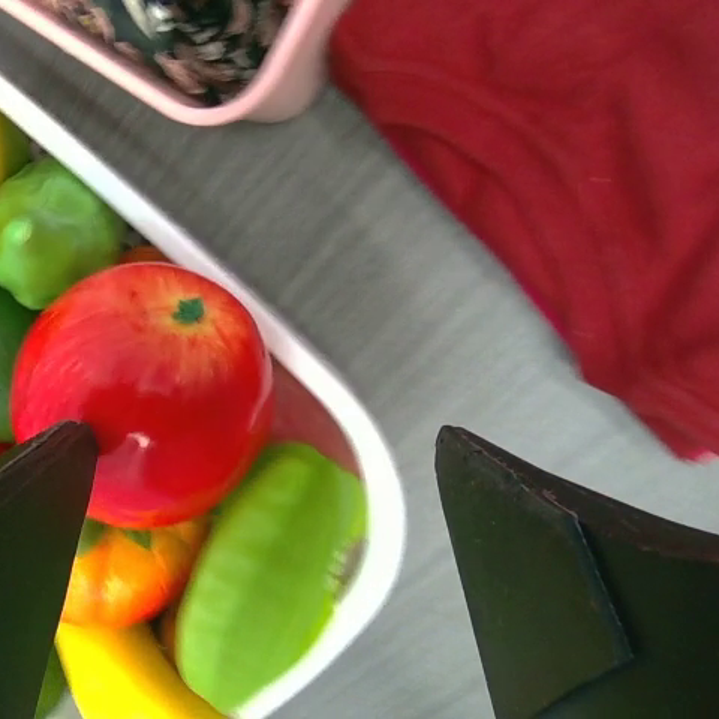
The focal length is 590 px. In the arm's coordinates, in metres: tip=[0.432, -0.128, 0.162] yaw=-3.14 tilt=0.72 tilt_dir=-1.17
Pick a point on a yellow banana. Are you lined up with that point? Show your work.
Yellow banana: at (120, 677)
Spot straight below the gripper: (316, 383)
Offset right in the picture ≈ -0.070 m
Offset up in the picture ≈ -0.118 m
Picture right, in the arm's axes = (cos(yaw), sin(yaw)) = (cos(-3.14), sin(-3.14)) = (-1.000, -0.002)
Picture up, in the arm's axes = (-sin(yaw), cos(yaw)) = (0.002, -1.000)
Move = offset right · picture right + offset up · picture up = -0.070 · (-1.000, -0.002) + (-0.118) · (0.002, -1.000) = (0.070, 0.118) m
New position = tip + move = (0.432, -0.128) + (0.070, 0.118) = (0.502, -0.010) m
Length of the move = √(0.070² + 0.118²) = 0.137 m
Lined up (within 0.02 m)? 0.137 ≥ 0.02, so no
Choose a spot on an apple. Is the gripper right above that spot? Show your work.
Apple: at (147, 352)
Spot straight below the gripper: (316, 383)
Offset right in the picture ≈ -0.032 m
Offset up in the picture ≈ 0.019 m
Picture right, in the arm's axes = (cos(yaw), sin(yaw)) = (cos(-3.14), sin(-3.14)) = (-1.000, -0.002)
Picture up, in the arm's axes = (-sin(yaw), cos(yaw)) = (0.002, -1.000)
Move = offset right · picture right + offset up · picture up = -0.032 · (-1.000, -0.002) + 0.019 · (0.002, -1.000) = (0.032, -0.019) m
New position = tip + move = (0.432, -0.128) + (0.032, -0.019) = (0.464, -0.147) m
Length of the move = √(0.032² + (-0.019)²) = 0.037 m
Lined up (within 0.02 m)? 0.037 ≥ 0.02, so no
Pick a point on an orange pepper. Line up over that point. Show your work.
Orange pepper: at (128, 577)
Spot straight below the gripper: (316, 383)
Offset right in the picture ≈ -0.057 m
Offset up in the picture ≈ -0.066 m
Picture right, in the arm's axes = (cos(yaw), sin(yaw)) = (cos(-3.14), sin(-3.14)) = (-1.000, -0.002)
Picture up, in the arm's axes = (-sin(yaw), cos(yaw)) = (0.002, -1.000)
Move = offset right · picture right + offset up · picture up = -0.057 · (-1.000, -0.002) + (-0.066) · (0.002, -1.000) = (0.057, 0.066) m
New position = tip + move = (0.432, -0.128) + (0.057, 0.066) = (0.489, -0.062) m
Length of the move = √(0.057² + 0.066²) = 0.087 m
Already lined up (within 0.02 m)? 0.087 ≥ 0.02, so no
